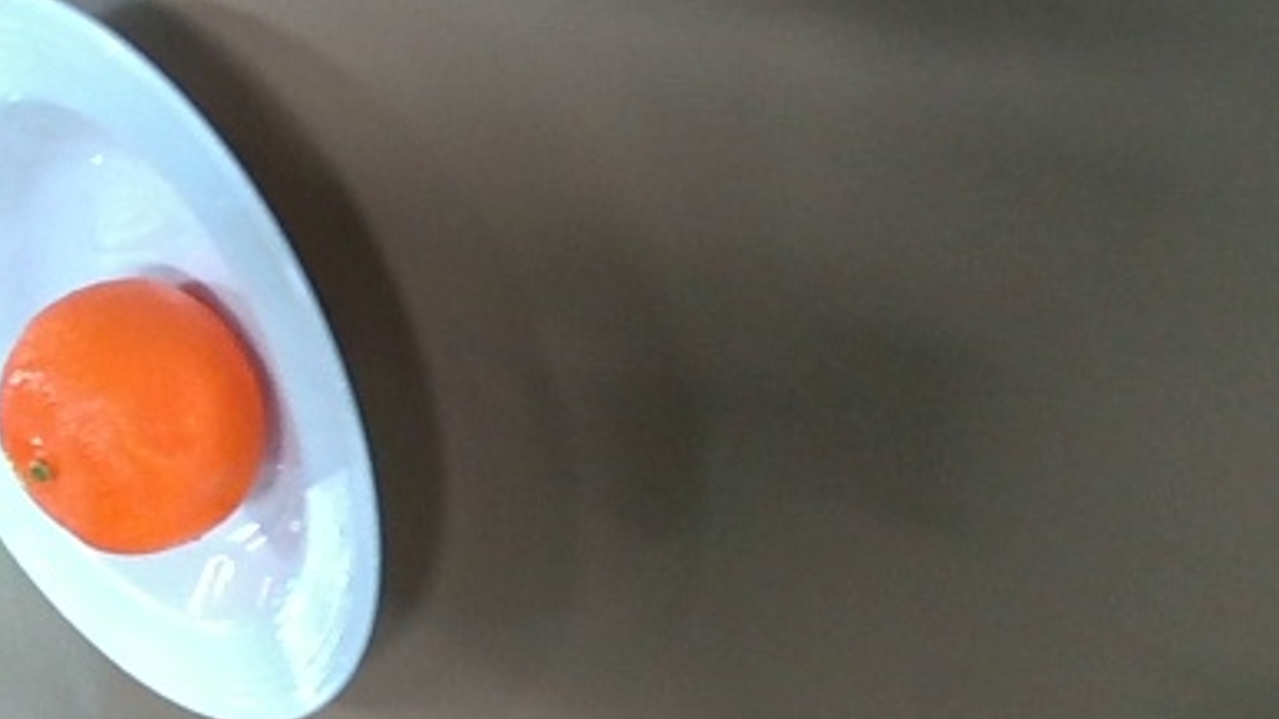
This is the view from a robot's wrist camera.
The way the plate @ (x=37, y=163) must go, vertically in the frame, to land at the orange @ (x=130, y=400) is down.
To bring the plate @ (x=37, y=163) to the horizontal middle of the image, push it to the right.
